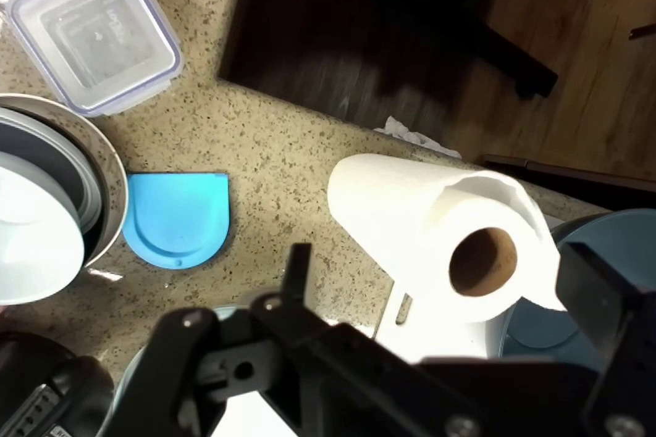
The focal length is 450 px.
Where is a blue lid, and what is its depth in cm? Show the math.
Position in the image: (178, 217)
Endpoints: (125, 221), (230, 221)
Apparent span = 230 - 125 = 105 px
True span ~ 10.4 cm
Depth = focal length * true span / apparent span = 450 * 10.4 / 105 = 44.6 cm
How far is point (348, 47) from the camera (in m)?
1.317
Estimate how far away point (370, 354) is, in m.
0.089
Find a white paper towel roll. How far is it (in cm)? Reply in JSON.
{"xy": [382, 203], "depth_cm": 31.8}
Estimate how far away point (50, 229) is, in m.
0.387
